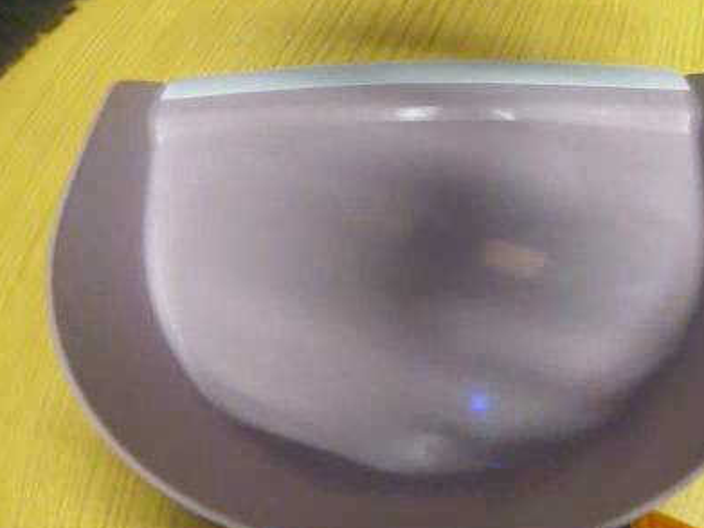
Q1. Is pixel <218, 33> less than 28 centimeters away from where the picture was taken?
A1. yes

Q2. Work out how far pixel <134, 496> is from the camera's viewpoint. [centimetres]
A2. 16.0 centimeters

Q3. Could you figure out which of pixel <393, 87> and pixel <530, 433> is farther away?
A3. pixel <393, 87>

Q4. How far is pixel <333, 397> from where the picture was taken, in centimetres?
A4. 15.7 centimeters

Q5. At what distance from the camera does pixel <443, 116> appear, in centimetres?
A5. 16.7 centimeters

